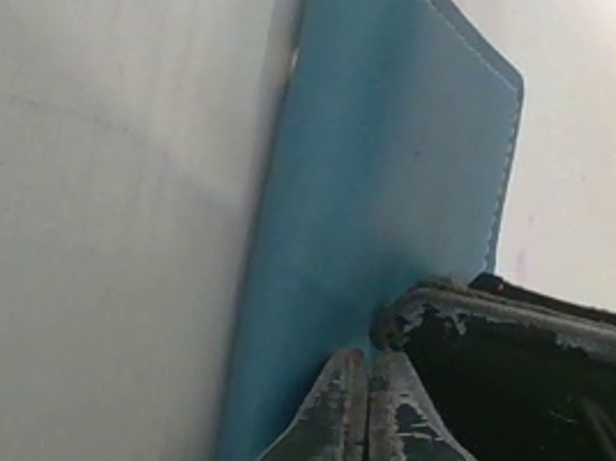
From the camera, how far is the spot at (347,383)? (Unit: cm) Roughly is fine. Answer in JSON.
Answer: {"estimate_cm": 13}
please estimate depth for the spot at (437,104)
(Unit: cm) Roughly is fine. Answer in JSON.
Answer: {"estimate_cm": 16}
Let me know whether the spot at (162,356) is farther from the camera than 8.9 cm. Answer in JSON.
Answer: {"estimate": true}
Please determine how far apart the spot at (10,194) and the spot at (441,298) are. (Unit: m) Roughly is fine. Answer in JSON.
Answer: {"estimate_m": 0.07}
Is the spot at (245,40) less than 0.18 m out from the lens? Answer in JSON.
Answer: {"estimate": true}
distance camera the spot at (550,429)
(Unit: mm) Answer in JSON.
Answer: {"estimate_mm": 138}
